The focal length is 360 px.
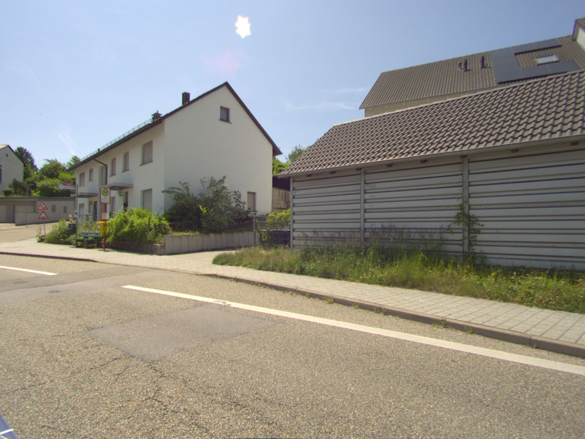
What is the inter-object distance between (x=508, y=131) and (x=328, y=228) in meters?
4.75

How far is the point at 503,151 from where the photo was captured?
7.77m

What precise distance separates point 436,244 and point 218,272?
17.8ft

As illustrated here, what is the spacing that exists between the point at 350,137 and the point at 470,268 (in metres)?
5.46

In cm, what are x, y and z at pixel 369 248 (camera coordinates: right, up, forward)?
(191, -70, 927)

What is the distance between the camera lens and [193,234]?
1653cm

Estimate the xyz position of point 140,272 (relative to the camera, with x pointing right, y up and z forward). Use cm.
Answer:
(-439, -149, 1024)

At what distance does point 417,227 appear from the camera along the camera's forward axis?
28.5ft

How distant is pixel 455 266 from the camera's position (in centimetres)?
787

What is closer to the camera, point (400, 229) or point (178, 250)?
point (400, 229)

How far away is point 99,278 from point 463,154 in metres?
9.30

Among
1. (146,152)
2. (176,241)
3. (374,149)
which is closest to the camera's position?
(374,149)

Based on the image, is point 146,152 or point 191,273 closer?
point 191,273

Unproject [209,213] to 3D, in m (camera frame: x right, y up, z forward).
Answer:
(-4.30, 0.33, 18.53)

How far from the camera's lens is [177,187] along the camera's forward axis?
777 inches

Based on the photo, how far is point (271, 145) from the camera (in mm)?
25498

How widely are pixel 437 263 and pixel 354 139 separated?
472cm

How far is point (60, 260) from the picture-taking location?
13.8 meters

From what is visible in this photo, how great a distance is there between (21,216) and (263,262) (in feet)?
138

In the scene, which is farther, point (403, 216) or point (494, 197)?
point (403, 216)

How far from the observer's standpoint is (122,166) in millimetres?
23920

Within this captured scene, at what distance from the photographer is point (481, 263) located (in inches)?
311

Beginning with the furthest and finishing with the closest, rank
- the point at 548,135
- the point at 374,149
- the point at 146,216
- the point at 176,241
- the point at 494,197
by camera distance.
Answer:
the point at 146,216
the point at 176,241
the point at 374,149
the point at 494,197
the point at 548,135
